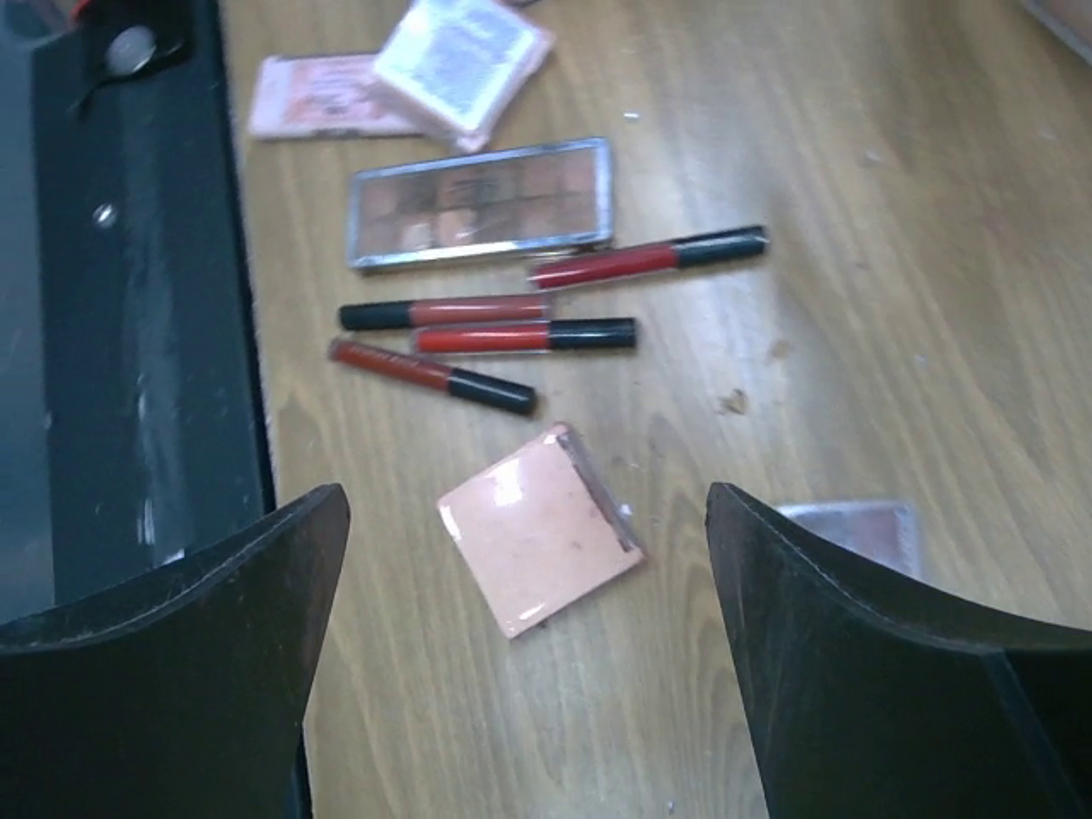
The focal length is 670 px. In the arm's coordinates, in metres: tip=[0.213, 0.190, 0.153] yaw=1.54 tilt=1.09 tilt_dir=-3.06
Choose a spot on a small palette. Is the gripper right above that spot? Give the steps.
Small palette: at (536, 524)
Spot straight below the gripper: (602, 526)
Gap right in the image ≈ -0.027 m
Gap up in the image ≈ 0.002 m
Image right, in the arm's axes = (cos(yaw), sin(yaw)) = (cos(1.54), sin(1.54)) = (0.031, 1.000)
Image up, in the arm's axes = (-sin(yaw), cos(yaw)) = (-1.000, 0.031)
Move = gap right · image right + gap up · image up = -0.027 · (0.031, 1.000) + 0.002 · (-1.000, 0.031) = (-0.003, -0.027) m
Target = tip + move = (0.213, 0.190) + (-0.003, -0.027) = (0.210, 0.163) m
Distance to move = √((-0.003)² + (-0.027)²) = 0.027 m
Lined up (within 0.02 m)? 0.027 ≥ 0.02, so no
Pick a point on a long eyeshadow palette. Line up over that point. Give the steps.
Long eyeshadow palette: at (524, 200)
Spot straight below the gripper: (602, 526)
Gap right in the image ≈ -0.032 m
Gap up in the image ≈ 0.150 m
Image right, in the arm's axes = (cos(yaw), sin(yaw)) = (cos(1.54), sin(1.54)) = (0.031, 1.000)
Image up, in the arm's axes = (-sin(yaw), cos(yaw)) = (-1.000, 0.031)
Move = gap right · image right + gap up · image up = -0.032 · (0.031, 1.000) + 0.150 · (-1.000, 0.031) = (-0.151, -0.027) m
Target = tip + move = (0.213, 0.190) + (-0.151, -0.027) = (0.062, 0.163) m
Distance to move = √((-0.151)² + (-0.027)²) = 0.153 m
Lined up already (within 0.02 m)? 0.153 ≥ 0.02, so no
